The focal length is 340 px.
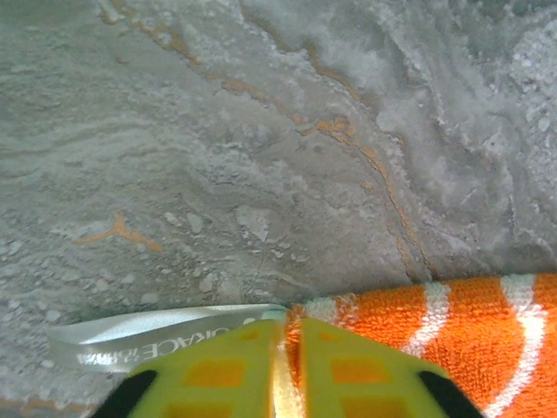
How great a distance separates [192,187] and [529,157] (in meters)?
0.101

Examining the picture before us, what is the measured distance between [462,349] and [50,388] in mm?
117

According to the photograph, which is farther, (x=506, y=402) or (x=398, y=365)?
(x=506, y=402)

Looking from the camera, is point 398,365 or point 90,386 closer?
point 398,365

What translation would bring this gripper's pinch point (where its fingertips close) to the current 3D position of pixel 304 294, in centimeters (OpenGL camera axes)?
(0.5, 1.1, -0.5)

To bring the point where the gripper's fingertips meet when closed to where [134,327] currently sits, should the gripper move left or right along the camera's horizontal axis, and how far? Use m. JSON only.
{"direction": "left", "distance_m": 0.041}

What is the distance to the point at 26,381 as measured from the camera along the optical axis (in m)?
0.089

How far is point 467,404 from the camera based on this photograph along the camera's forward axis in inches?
2.14

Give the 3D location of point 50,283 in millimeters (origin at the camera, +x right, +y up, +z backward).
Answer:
(-60, -19, -87)

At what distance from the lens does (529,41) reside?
3.90 inches

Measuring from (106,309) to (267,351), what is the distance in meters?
0.047

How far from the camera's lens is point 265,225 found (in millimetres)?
94

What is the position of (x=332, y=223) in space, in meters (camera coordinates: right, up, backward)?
(0.014, -0.004, -0.097)

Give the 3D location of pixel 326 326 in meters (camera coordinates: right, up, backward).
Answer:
(0.011, -0.029, -0.084)

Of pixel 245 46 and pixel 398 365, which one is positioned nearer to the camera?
pixel 398 365

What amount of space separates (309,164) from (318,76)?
0.93 inches

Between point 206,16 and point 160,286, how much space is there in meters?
0.071

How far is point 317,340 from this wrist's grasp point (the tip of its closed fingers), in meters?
0.018

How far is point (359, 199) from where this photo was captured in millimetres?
97

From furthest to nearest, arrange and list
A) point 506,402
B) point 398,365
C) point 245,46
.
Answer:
point 506,402 > point 245,46 > point 398,365

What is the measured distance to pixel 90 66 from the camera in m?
0.083

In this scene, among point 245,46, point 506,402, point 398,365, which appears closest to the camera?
point 398,365

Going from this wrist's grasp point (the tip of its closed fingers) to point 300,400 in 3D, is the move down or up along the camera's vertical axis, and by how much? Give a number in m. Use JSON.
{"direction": "down", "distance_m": 0.017}

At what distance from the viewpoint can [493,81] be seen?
99 millimetres

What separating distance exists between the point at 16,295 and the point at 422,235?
112mm

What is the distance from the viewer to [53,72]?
8.1cm

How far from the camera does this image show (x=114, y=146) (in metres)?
0.086
